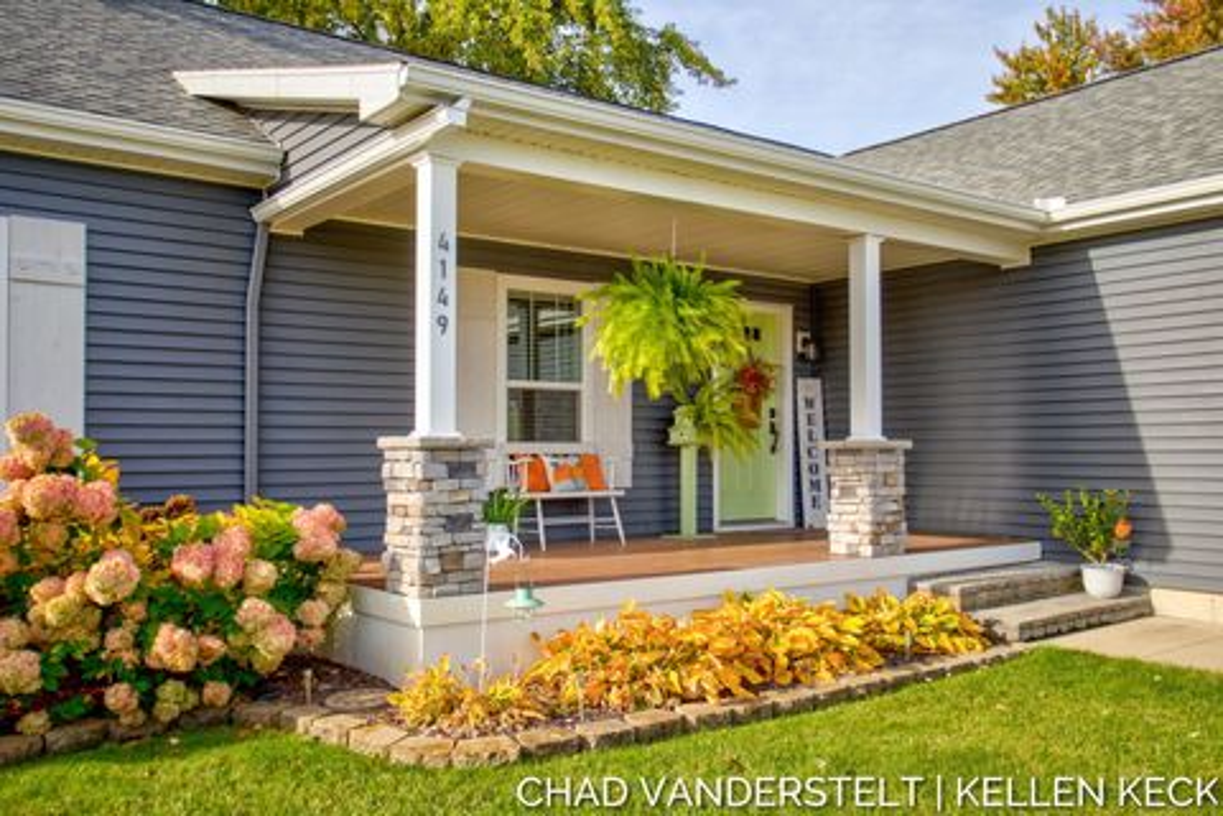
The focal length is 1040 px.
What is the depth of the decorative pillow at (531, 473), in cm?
700.4
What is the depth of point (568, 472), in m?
7.258
